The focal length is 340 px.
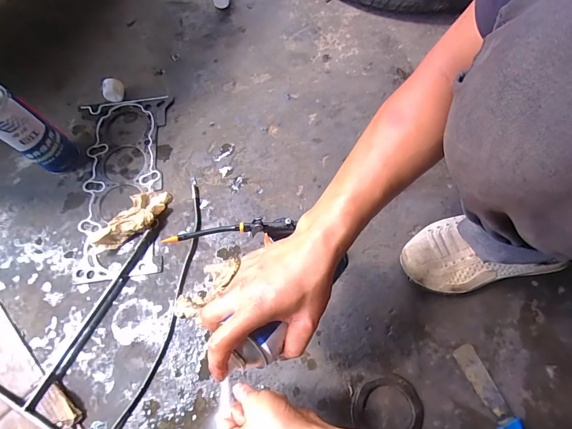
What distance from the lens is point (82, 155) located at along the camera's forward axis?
66.9 centimetres

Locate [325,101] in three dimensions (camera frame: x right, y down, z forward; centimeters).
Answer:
(8.1, -22.1, 66.6)

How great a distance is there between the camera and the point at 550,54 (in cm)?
13.5

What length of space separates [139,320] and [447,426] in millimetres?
472

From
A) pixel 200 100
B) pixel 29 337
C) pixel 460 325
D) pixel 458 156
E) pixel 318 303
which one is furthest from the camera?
pixel 200 100

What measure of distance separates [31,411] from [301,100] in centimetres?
65.1

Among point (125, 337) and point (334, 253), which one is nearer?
point (334, 253)

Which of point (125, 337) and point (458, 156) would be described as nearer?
point (458, 156)

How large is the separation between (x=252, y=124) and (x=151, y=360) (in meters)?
0.433

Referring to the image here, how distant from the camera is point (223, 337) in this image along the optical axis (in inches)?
11.53

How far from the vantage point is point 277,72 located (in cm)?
70.5

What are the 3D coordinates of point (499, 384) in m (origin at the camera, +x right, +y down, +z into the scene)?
(0.306, 0.243, 0.459)

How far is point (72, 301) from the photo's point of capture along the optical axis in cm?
56.4

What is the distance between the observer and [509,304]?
498 mm

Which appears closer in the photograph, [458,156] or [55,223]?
[458,156]

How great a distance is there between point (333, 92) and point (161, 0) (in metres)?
0.475

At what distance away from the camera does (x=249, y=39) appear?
2.460 ft

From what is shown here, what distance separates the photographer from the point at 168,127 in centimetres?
67.6

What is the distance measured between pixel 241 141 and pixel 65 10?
48.7cm

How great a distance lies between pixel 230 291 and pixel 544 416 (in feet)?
1.555

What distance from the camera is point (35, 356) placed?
1.760 feet

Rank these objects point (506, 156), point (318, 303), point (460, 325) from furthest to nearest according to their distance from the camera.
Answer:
1. point (460, 325)
2. point (318, 303)
3. point (506, 156)

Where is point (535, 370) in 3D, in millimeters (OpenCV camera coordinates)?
(362, 226, 463)
